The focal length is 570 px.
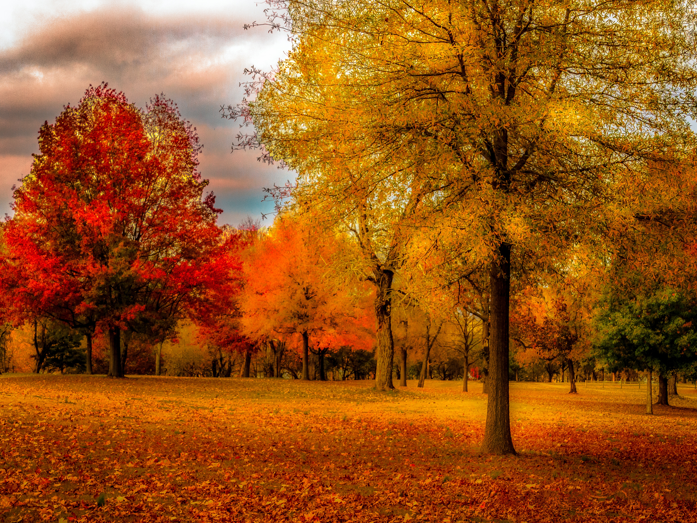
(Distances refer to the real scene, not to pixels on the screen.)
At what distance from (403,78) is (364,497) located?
6358mm

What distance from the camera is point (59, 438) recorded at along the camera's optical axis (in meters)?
9.80

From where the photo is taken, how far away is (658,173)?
33.8 feet

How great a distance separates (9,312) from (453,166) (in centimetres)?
2100

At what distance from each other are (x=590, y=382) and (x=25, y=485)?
73308 millimetres

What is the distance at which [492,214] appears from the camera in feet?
30.1

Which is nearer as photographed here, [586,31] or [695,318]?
[586,31]

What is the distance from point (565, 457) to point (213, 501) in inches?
285

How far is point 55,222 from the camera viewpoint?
2359cm

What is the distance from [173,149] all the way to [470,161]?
1987cm

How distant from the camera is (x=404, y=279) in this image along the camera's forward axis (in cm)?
1321

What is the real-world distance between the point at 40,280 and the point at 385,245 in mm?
13385

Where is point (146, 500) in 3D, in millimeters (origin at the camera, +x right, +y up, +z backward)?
(-2362, -2803, -6718)

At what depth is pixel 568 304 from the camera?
3224 cm

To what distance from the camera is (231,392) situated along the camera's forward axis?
77.9 ft

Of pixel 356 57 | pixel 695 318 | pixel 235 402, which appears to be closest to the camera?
pixel 356 57

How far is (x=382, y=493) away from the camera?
7798mm

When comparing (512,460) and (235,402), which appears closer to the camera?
(512,460)

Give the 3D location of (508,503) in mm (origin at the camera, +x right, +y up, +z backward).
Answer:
(2093, -3157, -7500)

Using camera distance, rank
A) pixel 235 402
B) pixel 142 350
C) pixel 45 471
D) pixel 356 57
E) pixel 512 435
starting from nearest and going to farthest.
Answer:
pixel 45 471 → pixel 356 57 → pixel 512 435 → pixel 235 402 → pixel 142 350

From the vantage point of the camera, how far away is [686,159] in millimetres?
10464

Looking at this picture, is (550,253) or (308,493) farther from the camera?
(550,253)

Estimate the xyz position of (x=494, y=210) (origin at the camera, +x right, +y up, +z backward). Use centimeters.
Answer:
(229, 79, -900)
